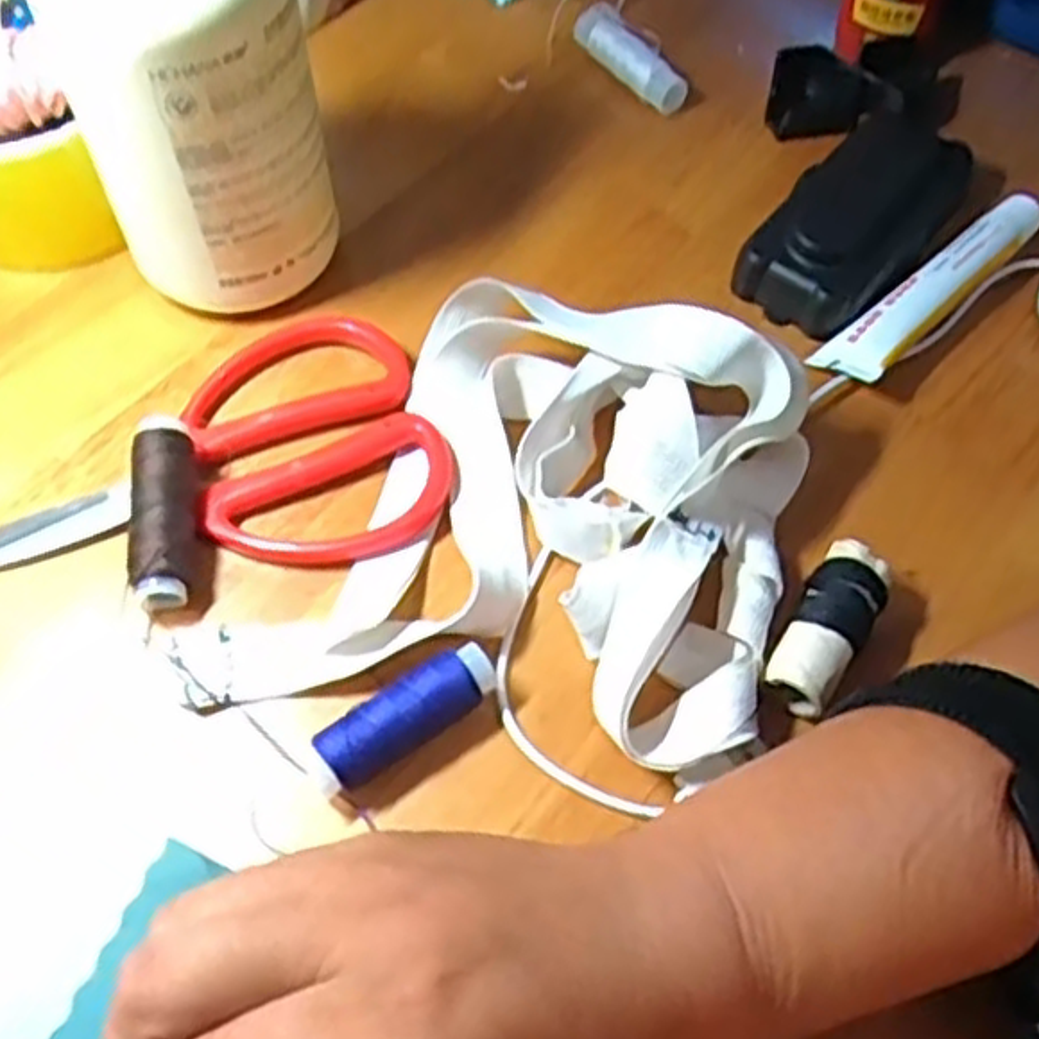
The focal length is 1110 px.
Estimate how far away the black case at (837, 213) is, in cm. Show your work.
Edge pixels: (934, 130), (773, 321)
Actual size ≈ 9.5 cm
Size in pixels = sqrt((934 - 773)^2 + (321 - 130)^2) = 250 px
Distance from the camera = focal length * actual size / size in pixels = 1110 * 9.5 / 250 = 42.2 cm
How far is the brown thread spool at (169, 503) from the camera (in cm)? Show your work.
Edge pixels: (165, 416), (164, 612)
Actual size ≈ 6.1 cm
Size in pixels = sqrt((165 - 164)^2 + (612 - 416)^2) = 196 px
Distance from the camera = focal length * actual size / size in pixels = 1110 * 6.1 / 196 = 34.5 cm
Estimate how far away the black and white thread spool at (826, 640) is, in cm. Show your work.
Edge pixels: (869, 548), (787, 707)
Actual size ≈ 5.4 cm
Size in pixels = sqrt((869 - 787)^2 + (707 - 548)^2) = 179 px
Distance from the camera = focal length * actual size / size in pixels = 1110 * 5.4 / 179 = 33.5 cm
